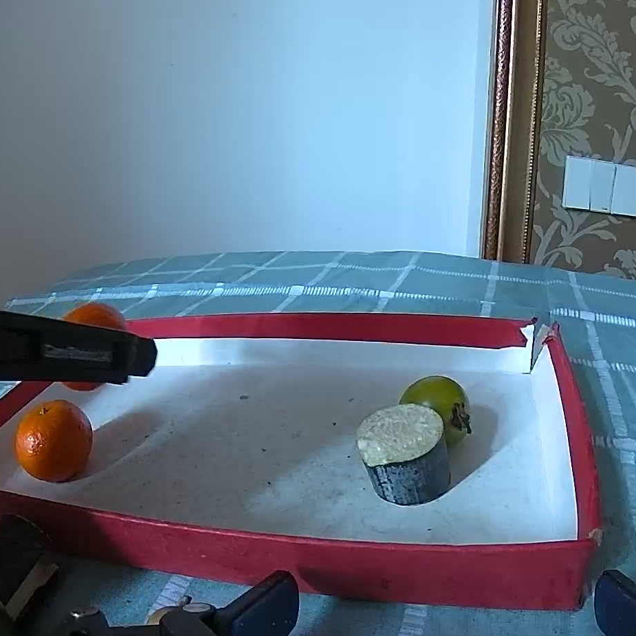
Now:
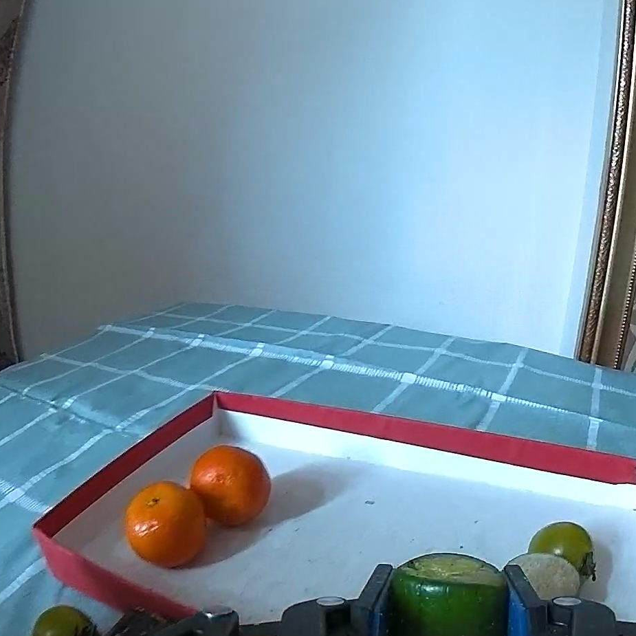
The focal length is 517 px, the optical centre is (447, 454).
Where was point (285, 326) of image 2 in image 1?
[181, 269]
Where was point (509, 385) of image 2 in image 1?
[399, 284]
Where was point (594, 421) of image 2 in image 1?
[486, 304]
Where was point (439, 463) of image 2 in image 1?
[315, 351]
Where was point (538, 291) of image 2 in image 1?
[437, 204]
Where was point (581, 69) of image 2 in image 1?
out of view
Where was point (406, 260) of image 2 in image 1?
[301, 192]
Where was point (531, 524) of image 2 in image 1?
hidden
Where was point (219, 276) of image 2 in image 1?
[121, 237]
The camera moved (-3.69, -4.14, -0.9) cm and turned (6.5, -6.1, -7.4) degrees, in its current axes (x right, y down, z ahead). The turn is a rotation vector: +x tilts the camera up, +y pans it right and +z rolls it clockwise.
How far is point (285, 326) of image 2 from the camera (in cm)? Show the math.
In image 1: (181, 269)
Lens distortion: too large to triangulate
Estimated depth ≈ 62.7 cm
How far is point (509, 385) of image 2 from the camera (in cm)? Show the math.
In image 1: (399, 284)
Lens distortion: too large to triangulate
Estimated depth ≈ 50.1 cm
